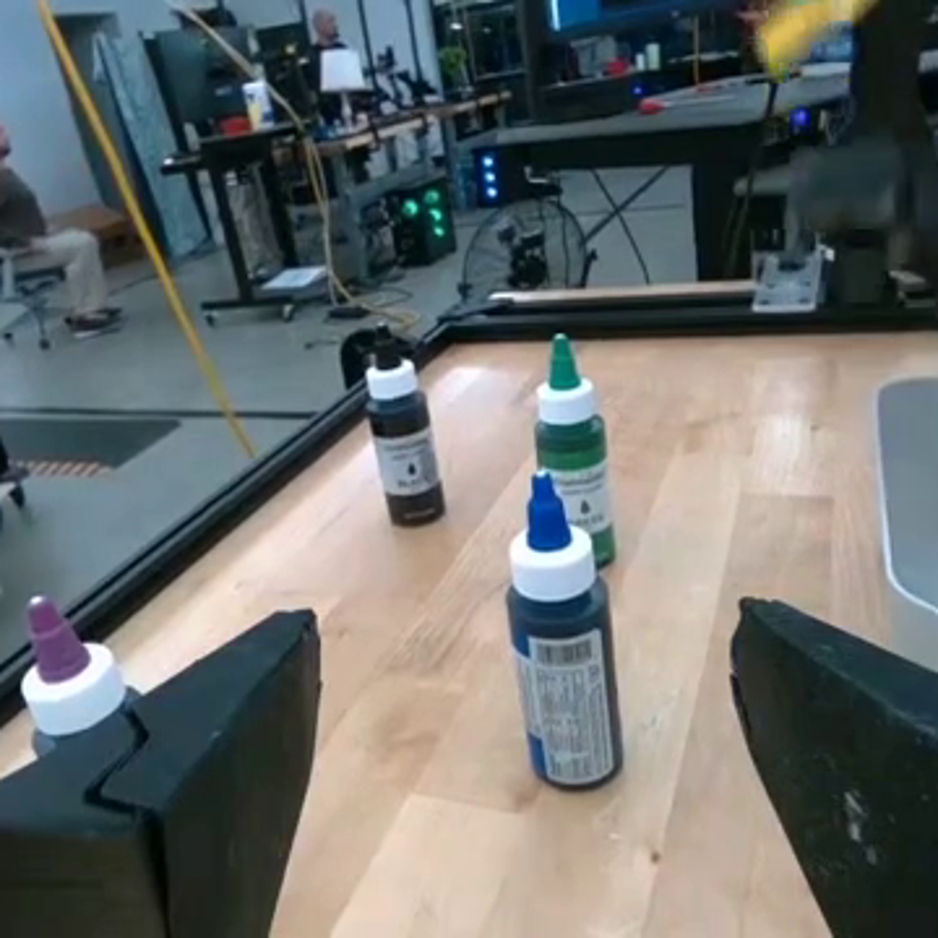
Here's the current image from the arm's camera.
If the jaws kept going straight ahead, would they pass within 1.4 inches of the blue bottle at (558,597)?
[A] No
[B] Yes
A
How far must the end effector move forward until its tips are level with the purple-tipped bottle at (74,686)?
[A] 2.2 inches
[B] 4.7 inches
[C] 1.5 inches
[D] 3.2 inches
B
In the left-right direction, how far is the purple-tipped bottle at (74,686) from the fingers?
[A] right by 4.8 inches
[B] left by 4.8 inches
B
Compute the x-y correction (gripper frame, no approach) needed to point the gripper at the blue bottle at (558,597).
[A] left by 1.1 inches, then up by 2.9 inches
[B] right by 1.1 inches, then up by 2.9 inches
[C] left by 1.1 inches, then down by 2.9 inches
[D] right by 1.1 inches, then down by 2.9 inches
D
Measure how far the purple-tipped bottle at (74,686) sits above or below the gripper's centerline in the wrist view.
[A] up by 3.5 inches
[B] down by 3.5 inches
B
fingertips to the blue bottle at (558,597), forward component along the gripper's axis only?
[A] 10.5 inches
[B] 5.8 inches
B
